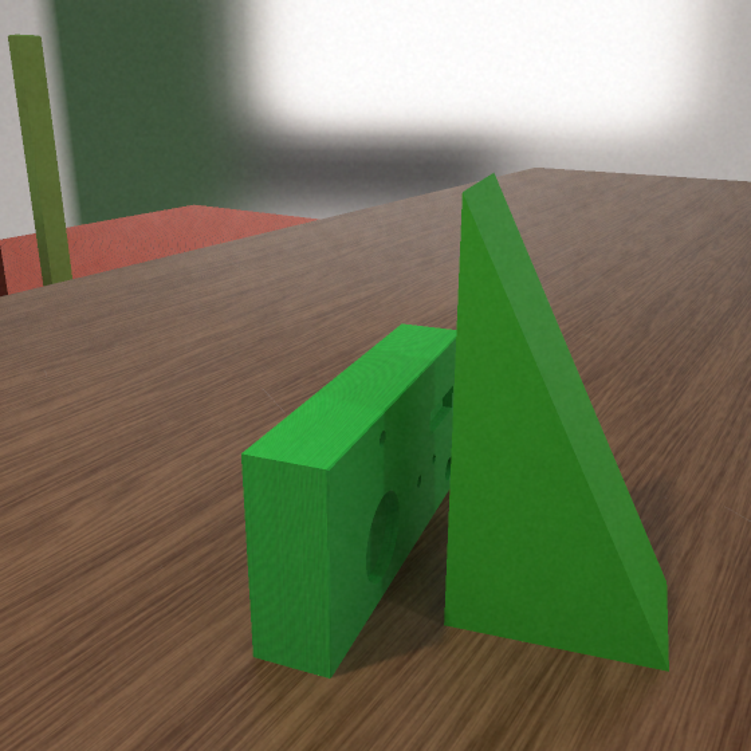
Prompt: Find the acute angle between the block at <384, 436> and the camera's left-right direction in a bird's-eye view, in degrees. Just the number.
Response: 69

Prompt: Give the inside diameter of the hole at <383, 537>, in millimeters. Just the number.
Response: 30

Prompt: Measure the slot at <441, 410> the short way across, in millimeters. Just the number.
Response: 10

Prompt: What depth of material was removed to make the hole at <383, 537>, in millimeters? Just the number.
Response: 5

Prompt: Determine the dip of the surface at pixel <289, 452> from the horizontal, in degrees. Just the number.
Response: 0

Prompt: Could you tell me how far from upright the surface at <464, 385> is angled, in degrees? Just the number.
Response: 0

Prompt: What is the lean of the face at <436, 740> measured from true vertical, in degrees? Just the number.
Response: 90

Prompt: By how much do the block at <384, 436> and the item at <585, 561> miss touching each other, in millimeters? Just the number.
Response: 21

